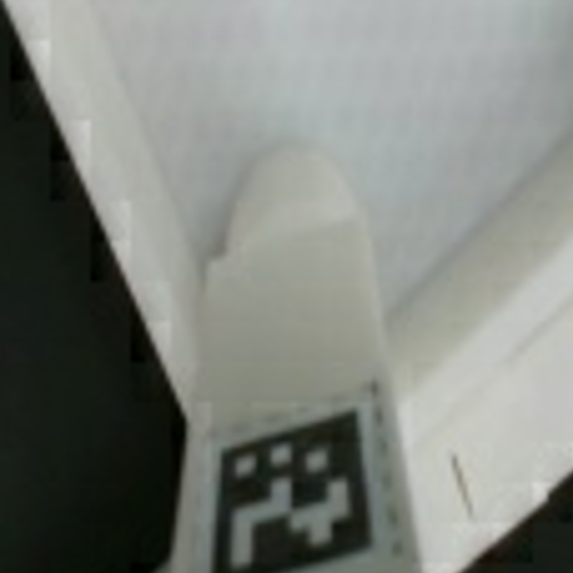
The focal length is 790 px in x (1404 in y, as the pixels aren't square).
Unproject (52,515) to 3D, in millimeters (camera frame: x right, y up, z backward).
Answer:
(-60, -33, -202)

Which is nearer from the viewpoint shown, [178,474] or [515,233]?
[515,233]

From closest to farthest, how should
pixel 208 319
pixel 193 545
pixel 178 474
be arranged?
1. pixel 193 545
2. pixel 208 319
3. pixel 178 474

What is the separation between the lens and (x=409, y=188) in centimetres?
18.6

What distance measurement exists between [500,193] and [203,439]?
0.315 feet

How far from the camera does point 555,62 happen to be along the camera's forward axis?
181 mm

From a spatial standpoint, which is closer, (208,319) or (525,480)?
(208,319)

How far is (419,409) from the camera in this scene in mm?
170

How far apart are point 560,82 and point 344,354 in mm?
85

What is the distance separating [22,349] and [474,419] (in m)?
0.107

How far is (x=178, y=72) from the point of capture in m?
0.179

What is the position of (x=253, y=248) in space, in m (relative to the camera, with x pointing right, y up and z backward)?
(-0.006, 0.004, -0.156)

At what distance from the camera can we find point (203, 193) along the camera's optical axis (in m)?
0.184

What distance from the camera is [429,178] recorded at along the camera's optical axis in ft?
0.609

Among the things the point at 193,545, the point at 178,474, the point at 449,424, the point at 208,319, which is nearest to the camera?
the point at 193,545

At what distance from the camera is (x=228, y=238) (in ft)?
0.589

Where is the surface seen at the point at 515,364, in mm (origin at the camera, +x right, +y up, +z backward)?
(49, -9, -168)

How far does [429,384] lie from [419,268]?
0.025 metres

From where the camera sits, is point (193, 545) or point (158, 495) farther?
point (158, 495)

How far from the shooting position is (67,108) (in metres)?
0.154

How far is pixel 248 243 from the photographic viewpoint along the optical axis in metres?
0.162

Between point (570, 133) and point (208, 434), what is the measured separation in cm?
10.5

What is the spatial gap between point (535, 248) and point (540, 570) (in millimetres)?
66
